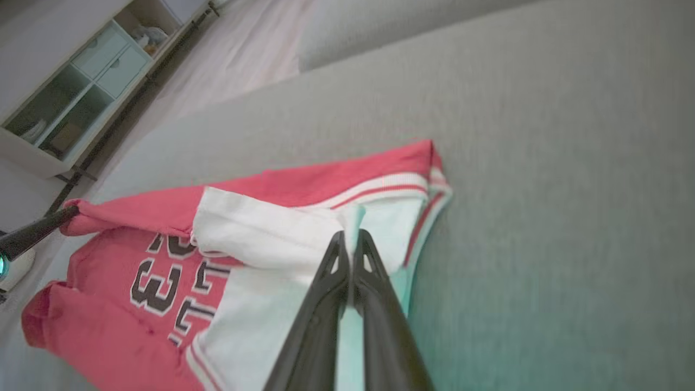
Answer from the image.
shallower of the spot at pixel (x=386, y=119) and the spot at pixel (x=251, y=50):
The spot at pixel (x=386, y=119).
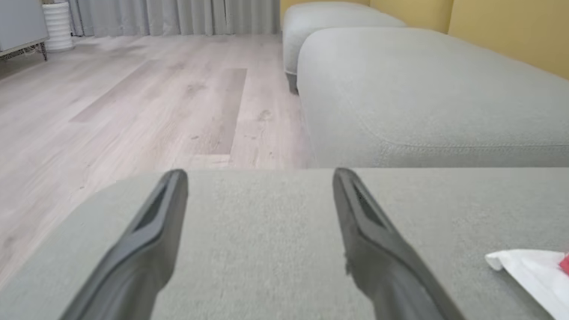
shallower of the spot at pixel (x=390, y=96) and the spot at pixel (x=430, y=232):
The spot at pixel (x=430, y=232).
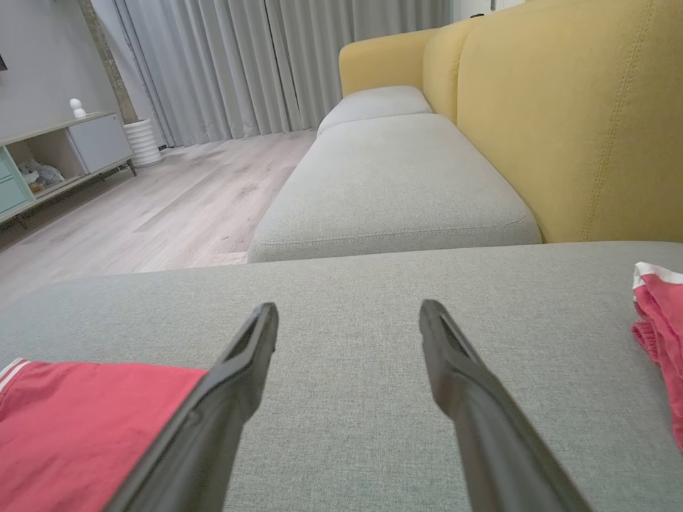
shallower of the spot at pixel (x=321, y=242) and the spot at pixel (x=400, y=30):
The spot at pixel (x=321, y=242).
